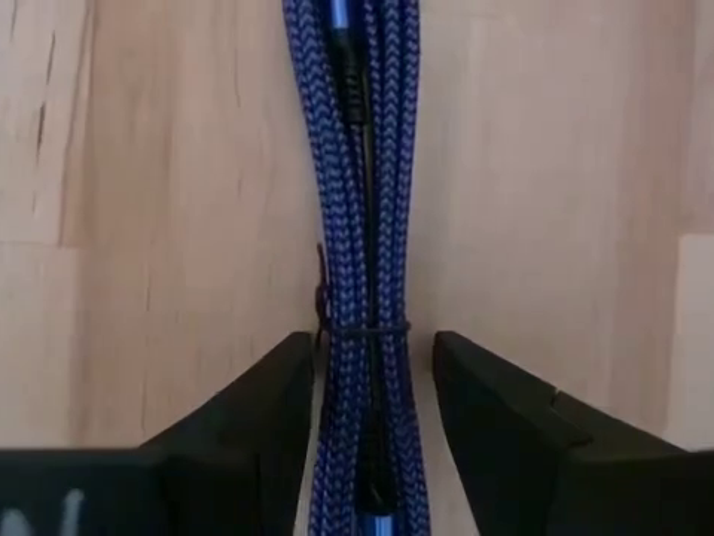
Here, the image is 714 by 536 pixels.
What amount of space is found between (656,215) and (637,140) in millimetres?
17

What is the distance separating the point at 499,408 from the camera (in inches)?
2.95

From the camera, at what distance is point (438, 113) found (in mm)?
106

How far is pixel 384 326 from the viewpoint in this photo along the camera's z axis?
0.098 meters

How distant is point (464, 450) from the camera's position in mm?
89

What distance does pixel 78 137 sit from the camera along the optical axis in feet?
0.327

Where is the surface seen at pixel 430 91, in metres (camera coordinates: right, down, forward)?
(0.016, -0.038, 0.106)

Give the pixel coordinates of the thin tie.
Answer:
(359, 328)

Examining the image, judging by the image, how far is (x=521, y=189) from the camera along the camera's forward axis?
0.355 feet

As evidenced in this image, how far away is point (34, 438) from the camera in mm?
100

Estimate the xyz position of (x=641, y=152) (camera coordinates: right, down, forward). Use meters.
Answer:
(0.064, -0.026, 0.110)

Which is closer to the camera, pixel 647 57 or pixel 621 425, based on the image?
pixel 621 425

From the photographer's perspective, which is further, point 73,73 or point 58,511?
point 73,73

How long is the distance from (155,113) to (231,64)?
0.064 ft

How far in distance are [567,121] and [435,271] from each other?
44 millimetres

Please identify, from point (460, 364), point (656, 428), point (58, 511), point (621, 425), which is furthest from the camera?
point (656, 428)

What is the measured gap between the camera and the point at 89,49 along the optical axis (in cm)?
10.0

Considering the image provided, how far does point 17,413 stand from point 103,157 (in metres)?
0.059
